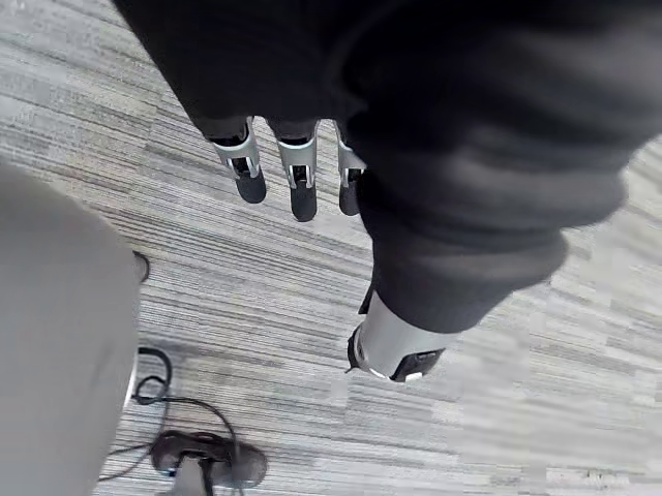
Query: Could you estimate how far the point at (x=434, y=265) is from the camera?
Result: Approximately 3.3in.
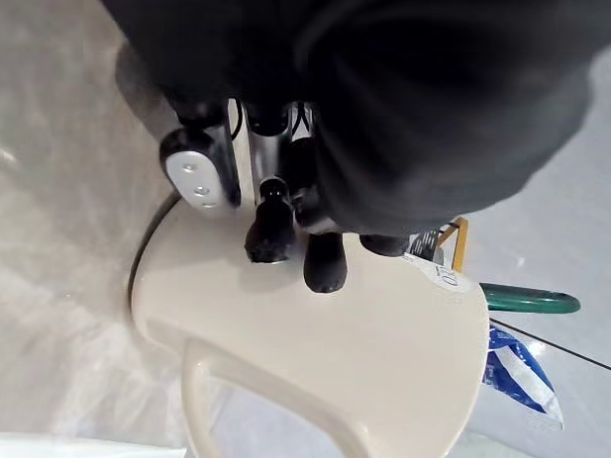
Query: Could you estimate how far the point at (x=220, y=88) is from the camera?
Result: Approximately 2.9in.
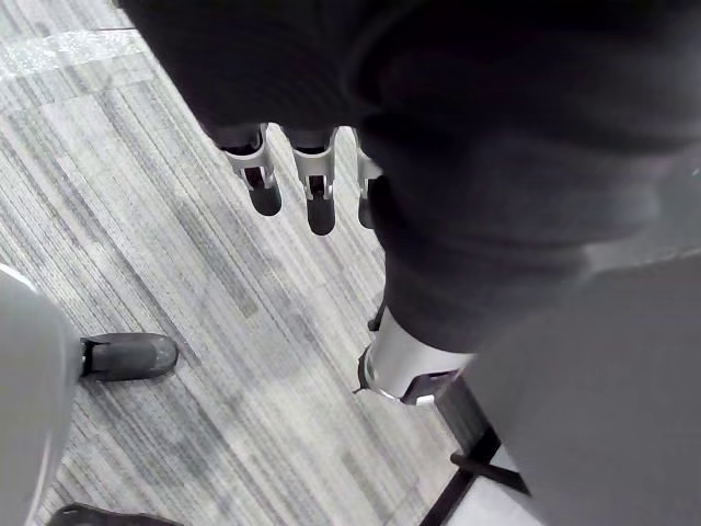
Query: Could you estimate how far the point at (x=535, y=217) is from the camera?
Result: Approximately 2.5in.
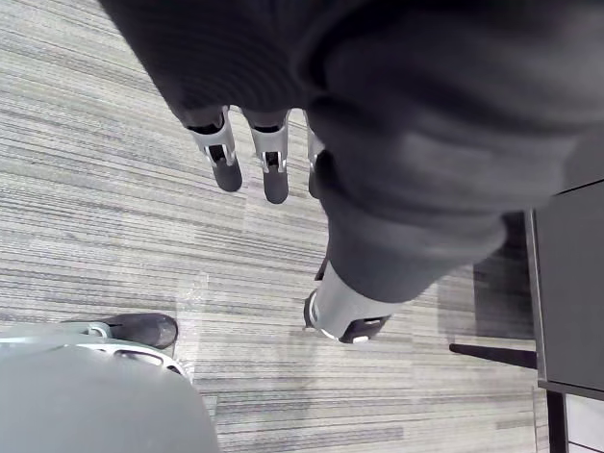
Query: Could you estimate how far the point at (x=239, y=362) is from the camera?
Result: Approximately 22.7in.
